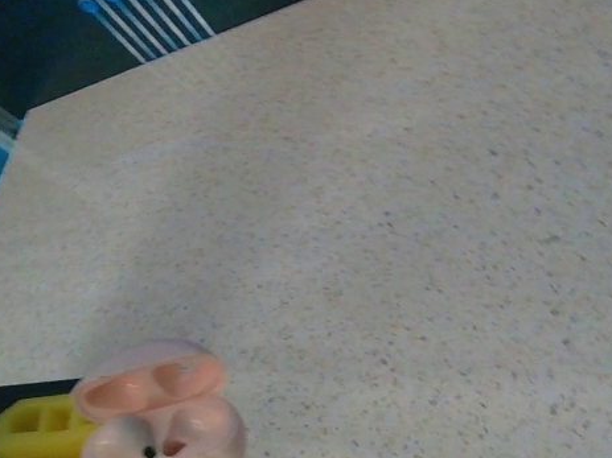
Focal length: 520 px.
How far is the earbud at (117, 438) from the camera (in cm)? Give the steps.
True size ≈ 1.7 cm
Endpoints: (93, 438), (153, 438)
Apparent size = 153 − 93 = 60 px
Depth = focal length × true size ÷ apparent size = 520 × 1.7 ÷ 60 = 14.7 cm
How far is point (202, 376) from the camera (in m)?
0.161
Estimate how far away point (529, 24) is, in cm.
35.6
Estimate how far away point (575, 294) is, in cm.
27.6
